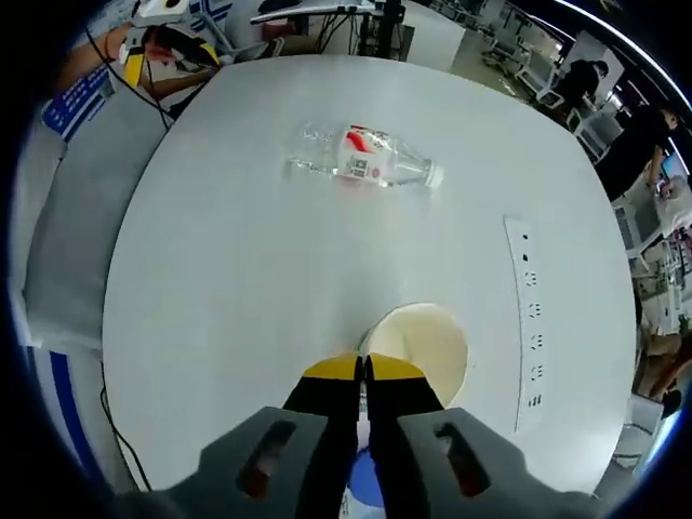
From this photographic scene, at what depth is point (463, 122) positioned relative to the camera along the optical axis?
34.0cm

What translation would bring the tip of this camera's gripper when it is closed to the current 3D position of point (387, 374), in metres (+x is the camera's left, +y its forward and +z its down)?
(-0.001, -0.044, -0.005)

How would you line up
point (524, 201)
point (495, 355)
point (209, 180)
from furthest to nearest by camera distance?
point (524, 201) → point (209, 180) → point (495, 355)

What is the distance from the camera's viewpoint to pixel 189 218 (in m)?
0.224

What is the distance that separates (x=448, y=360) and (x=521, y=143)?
0.483 m

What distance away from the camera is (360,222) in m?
0.243

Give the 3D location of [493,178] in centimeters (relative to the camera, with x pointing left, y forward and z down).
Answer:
(-20.9, 29.5, -11.2)

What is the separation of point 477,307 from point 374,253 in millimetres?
130

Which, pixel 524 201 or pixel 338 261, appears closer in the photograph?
pixel 338 261

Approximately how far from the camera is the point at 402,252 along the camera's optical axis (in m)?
0.236

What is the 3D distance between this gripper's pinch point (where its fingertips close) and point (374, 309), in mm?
85

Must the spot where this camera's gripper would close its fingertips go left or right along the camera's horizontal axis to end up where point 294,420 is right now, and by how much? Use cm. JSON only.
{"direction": "left", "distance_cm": 3.0}

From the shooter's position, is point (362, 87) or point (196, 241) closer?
point (196, 241)

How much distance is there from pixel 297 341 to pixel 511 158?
44.4 cm

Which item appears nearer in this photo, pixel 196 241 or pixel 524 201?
pixel 196 241

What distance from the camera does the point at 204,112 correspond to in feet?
0.977

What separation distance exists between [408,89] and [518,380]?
0.519 m

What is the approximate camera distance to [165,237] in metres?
0.212

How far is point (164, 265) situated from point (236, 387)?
0.542ft

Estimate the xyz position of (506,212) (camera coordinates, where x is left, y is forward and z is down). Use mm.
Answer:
(-213, 274, -56)

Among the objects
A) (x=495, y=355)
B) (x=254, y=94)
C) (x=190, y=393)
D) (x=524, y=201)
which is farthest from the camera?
(x=254, y=94)

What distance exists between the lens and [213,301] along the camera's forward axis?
19.6 cm

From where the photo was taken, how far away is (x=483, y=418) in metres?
0.175

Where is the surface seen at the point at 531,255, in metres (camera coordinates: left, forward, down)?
(-0.244, 0.254, 0.006)

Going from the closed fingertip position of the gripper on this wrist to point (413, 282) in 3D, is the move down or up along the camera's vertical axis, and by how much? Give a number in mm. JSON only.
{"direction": "up", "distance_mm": 24}

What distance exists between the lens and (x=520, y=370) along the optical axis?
197 millimetres

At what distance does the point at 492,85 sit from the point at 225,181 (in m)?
3.401
